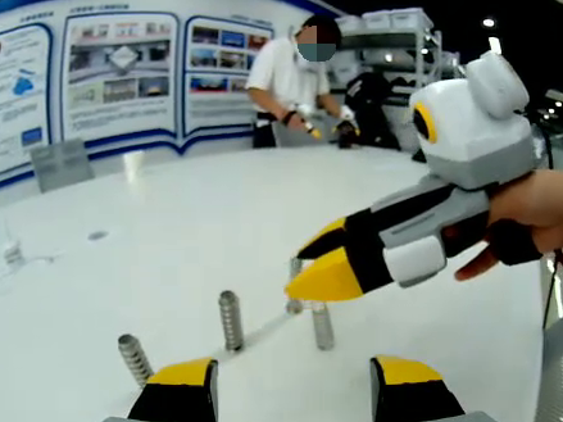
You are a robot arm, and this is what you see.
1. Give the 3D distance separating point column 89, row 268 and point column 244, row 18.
269cm
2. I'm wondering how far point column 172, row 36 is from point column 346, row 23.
163cm
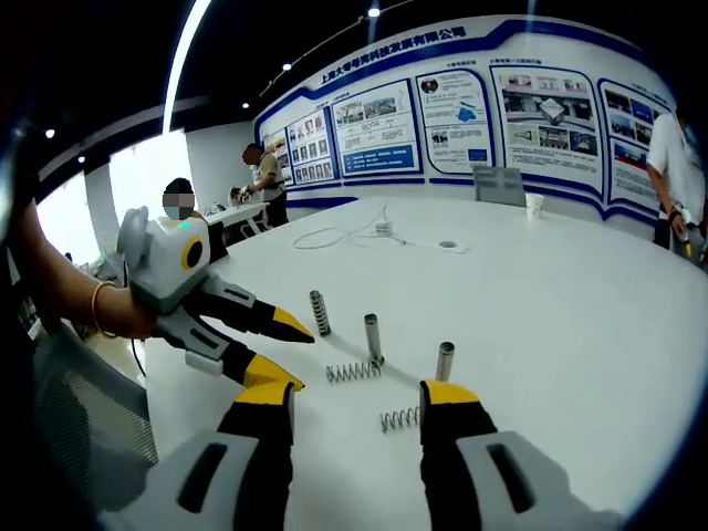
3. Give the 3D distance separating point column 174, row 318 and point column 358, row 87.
298cm
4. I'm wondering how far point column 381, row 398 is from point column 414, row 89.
256cm
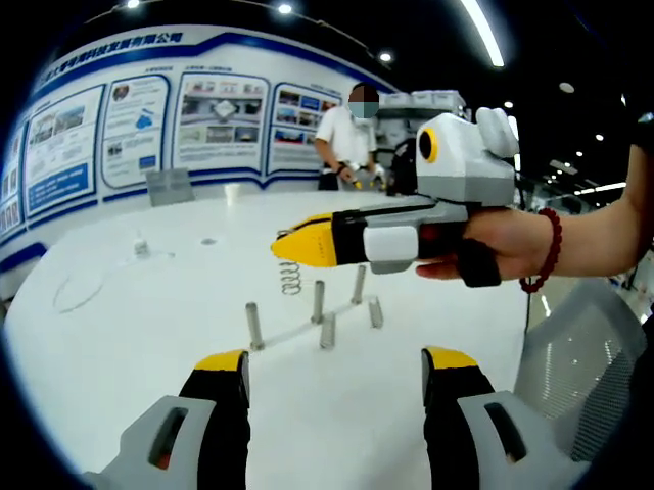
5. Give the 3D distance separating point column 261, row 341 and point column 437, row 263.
19cm
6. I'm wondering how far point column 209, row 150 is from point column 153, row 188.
70cm
